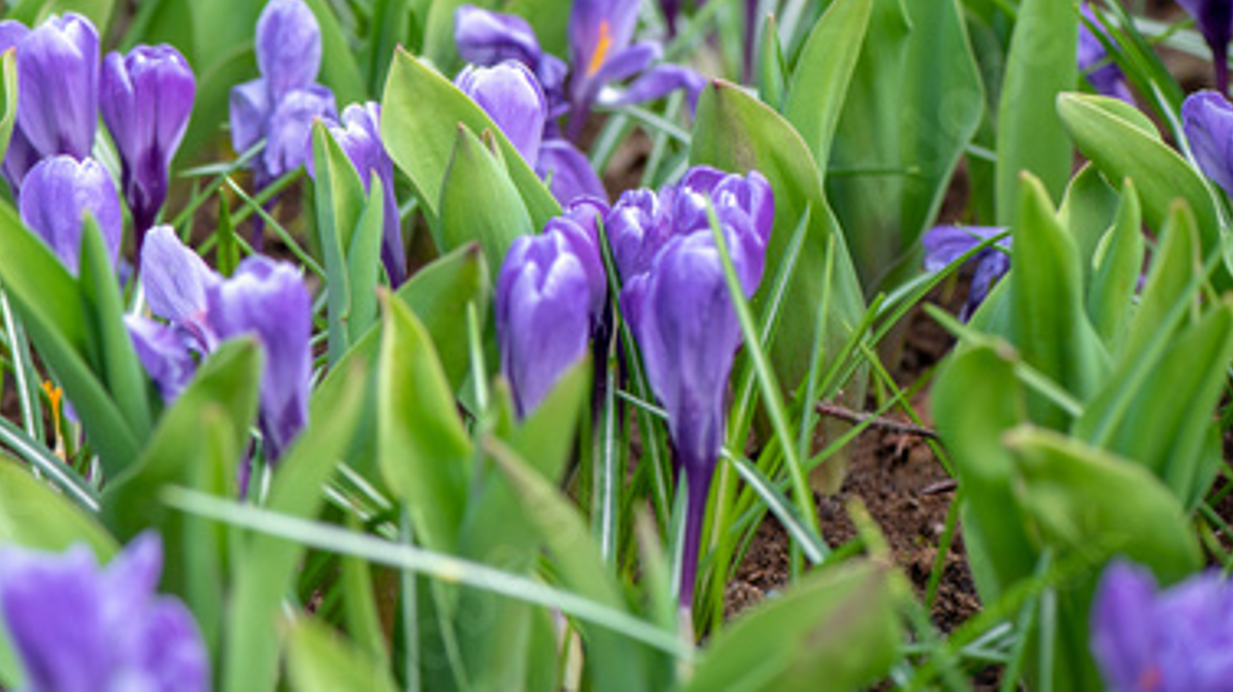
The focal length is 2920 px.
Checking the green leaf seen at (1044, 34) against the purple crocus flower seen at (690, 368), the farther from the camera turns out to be the green leaf.
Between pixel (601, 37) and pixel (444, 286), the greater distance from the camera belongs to pixel (601, 37).
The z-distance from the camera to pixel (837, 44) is 0.921m.
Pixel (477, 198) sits 0.856m from the camera.
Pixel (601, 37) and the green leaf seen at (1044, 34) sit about 0.156m from each other.
